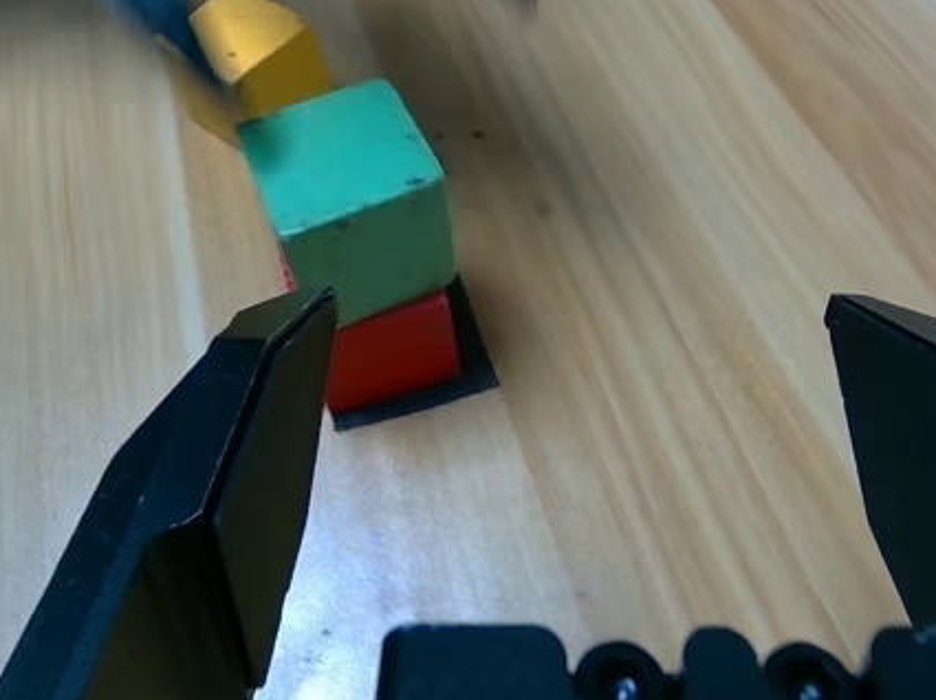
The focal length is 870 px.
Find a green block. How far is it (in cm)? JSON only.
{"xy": [349, 175], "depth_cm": 20.5}
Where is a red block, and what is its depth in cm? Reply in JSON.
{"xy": [401, 351], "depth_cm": 23.9}
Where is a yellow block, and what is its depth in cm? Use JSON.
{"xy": [260, 47], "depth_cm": 29.5}
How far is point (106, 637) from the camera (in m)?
0.068
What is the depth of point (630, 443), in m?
0.242
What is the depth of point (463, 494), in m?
0.237
